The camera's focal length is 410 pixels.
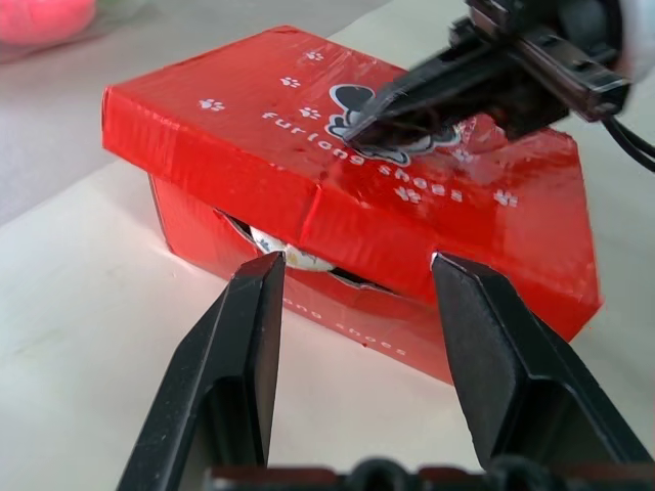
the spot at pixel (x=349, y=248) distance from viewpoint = 0.158 meters
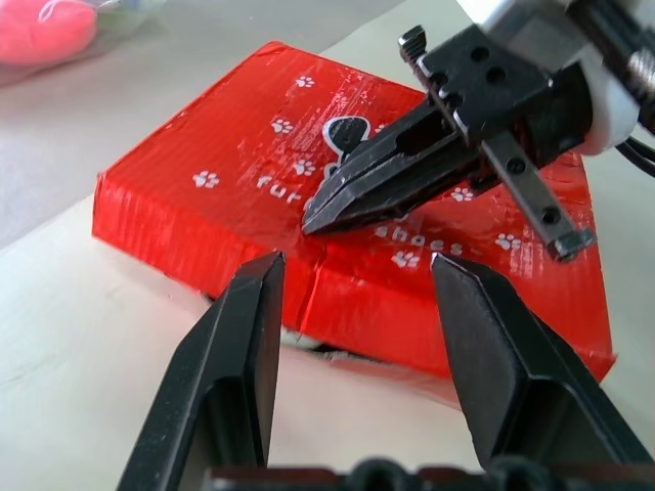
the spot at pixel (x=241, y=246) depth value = 0.180 meters
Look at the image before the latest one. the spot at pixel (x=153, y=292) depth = 0.216 meters
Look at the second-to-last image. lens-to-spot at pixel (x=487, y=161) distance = 0.196 meters
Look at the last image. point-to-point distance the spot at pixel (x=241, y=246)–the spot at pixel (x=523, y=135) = 0.122 meters
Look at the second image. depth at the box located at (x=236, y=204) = 0.191 meters
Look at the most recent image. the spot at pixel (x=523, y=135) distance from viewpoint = 0.146 meters
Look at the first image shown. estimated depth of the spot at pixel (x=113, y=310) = 0.206 meters
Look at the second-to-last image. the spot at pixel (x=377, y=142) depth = 0.179 meters
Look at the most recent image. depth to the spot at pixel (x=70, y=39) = 0.328 meters
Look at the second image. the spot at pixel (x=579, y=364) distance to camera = 0.064 meters
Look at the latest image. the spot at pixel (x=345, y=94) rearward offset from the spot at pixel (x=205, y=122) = 0.039 meters
